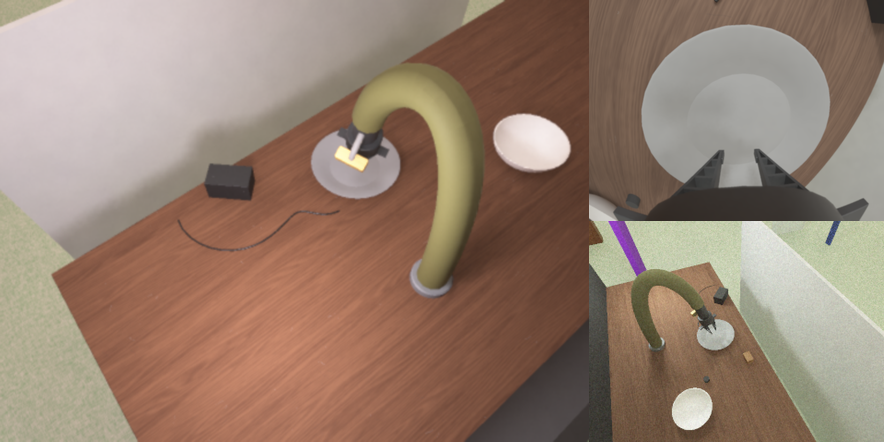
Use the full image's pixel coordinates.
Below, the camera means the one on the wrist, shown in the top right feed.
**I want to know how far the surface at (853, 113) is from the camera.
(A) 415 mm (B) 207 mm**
(B)

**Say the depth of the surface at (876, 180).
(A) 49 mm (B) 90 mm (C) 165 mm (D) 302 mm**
(D)

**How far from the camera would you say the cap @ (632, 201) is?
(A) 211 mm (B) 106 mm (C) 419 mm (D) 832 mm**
(A)

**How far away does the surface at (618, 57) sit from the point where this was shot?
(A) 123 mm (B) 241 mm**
(A)

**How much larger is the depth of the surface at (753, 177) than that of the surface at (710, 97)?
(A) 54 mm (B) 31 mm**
(A)

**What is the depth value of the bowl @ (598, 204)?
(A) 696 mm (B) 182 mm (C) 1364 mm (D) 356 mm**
(B)

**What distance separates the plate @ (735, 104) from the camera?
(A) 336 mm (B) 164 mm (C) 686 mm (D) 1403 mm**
(B)

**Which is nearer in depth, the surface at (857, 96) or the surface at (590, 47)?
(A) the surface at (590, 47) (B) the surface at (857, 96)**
(A)

